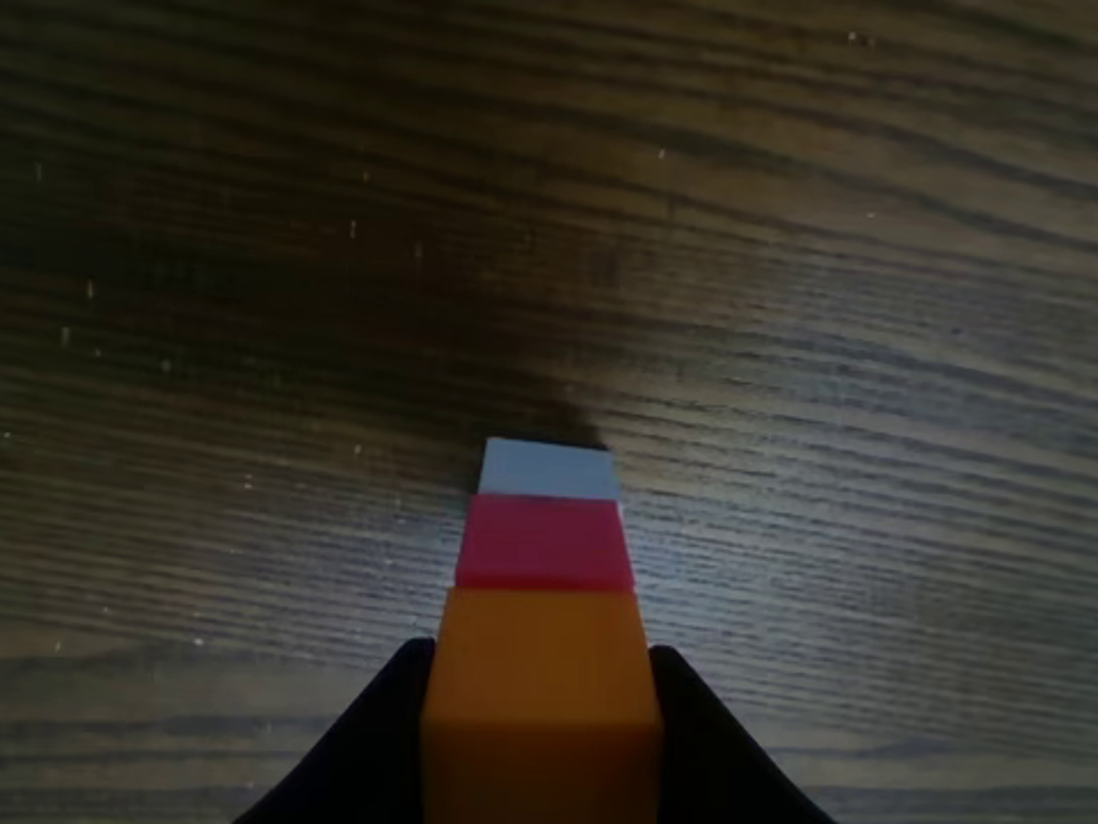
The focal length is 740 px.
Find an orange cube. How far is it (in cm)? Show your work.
Location: (538, 722)
Opposite edges: (426, 706), (657, 706)
Span in the image = 657 - 426 = 231 px
Actual span ≈ 2.5 cm
Depth = focal length * actual span / span in the image = 740 * 2.5 / 231 = 8.0 cm
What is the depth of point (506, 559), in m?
0.11
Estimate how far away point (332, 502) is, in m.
0.16
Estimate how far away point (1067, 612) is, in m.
0.17
